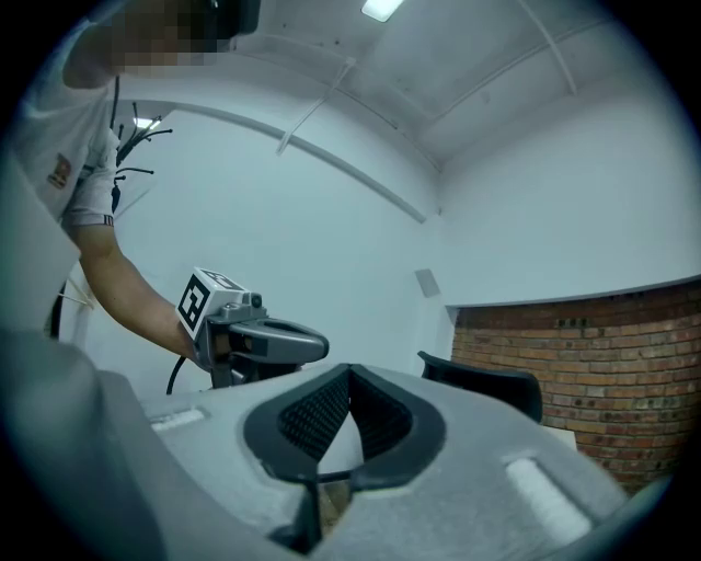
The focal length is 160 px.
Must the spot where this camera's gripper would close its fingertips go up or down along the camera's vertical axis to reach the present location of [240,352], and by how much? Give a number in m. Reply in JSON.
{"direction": "down", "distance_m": 0.022}

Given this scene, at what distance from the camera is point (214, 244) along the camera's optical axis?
0.709 meters

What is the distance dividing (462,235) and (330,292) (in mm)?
1205

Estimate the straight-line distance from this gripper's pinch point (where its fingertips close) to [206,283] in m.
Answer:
0.163

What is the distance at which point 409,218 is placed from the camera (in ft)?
4.534

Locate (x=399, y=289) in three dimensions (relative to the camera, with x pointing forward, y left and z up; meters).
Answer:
(1.216, -0.355, -0.073)

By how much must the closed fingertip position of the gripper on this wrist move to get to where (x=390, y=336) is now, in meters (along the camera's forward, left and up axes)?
(1.021, -0.280, -0.351)

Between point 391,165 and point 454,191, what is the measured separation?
28.23 inches

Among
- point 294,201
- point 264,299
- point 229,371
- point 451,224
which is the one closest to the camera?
point 229,371

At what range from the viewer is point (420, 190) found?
1443 mm

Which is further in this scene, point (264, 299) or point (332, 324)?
point (332, 324)

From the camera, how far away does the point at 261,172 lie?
0.856m

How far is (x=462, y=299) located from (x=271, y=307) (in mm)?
1278

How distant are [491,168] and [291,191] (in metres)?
1.749

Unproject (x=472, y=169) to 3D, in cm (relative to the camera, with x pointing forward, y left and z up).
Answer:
(127.9, -122.8, 112.9)

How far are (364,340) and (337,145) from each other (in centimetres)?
146.1

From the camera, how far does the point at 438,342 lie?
112.7 centimetres

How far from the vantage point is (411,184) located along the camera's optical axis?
139.5 cm

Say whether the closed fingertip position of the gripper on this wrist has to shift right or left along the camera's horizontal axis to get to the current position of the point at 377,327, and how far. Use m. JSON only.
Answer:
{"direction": "right", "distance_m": 0.178}

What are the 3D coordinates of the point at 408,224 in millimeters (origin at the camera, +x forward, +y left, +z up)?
(1364, -488, 489)

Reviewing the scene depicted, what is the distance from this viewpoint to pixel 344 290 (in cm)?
101.4

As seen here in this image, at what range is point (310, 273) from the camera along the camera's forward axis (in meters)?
0.932

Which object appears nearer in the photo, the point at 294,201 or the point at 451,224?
the point at 294,201

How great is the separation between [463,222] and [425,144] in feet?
3.768

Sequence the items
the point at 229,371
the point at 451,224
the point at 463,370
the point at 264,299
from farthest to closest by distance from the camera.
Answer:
the point at 451,224
the point at 264,299
the point at 463,370
the point at 229,371

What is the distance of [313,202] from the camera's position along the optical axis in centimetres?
99.6

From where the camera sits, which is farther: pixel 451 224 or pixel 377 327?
pixel 451 224
